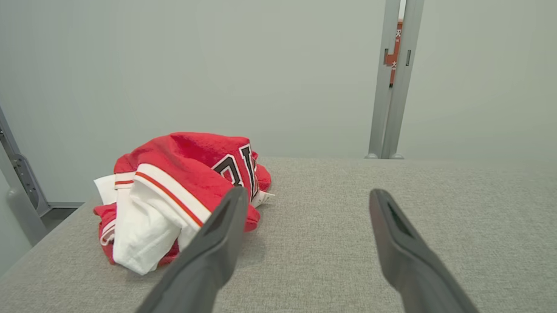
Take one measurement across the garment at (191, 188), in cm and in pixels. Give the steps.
True span ≈ 15.9 cm
Edges: (100, 226), (256, 162)
Span in the image = √((256 − 100)² + (226 − 162)²) = 169 px
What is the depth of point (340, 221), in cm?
31.8
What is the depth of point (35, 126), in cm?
76.2
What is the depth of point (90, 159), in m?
0.808
